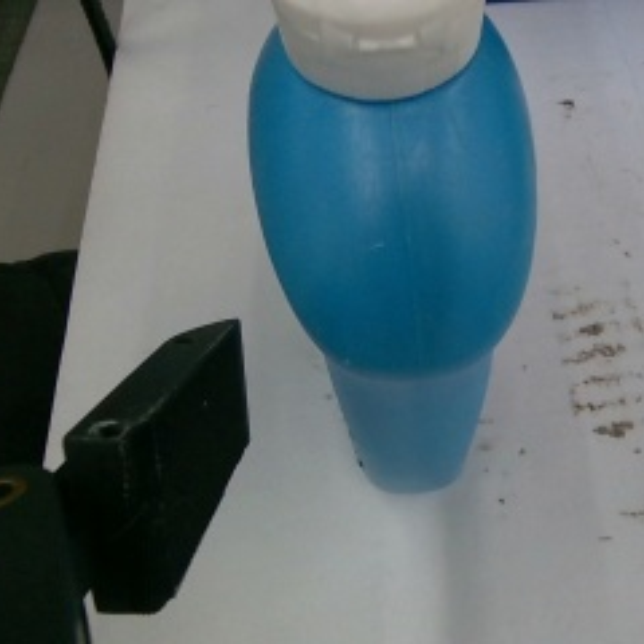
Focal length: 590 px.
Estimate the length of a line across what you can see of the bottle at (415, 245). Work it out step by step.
Real size ~ 4.7 cm
Endpoints: (266, 245), (532, 245)
Size in the image = 532 - 266 = 266 px
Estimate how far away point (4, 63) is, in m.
1.276
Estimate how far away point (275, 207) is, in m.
0.099
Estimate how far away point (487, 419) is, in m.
0.245
